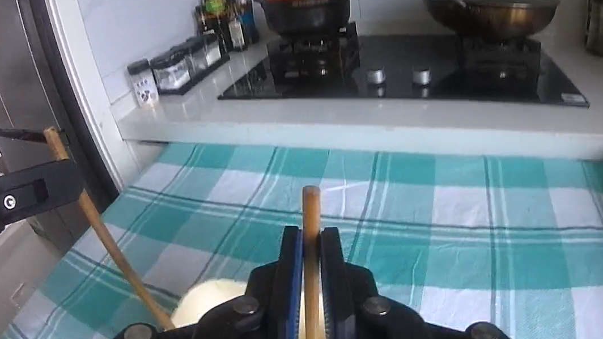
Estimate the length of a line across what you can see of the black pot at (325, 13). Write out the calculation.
True size ≈ 19.8 cm
Opposite edges: (266, 19), (350, 8)
Size in the image = √((350 − 266)² + (19 − 8)²) = 85 px
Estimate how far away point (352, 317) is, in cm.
7.4
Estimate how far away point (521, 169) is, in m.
0.462
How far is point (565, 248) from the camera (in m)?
0.330
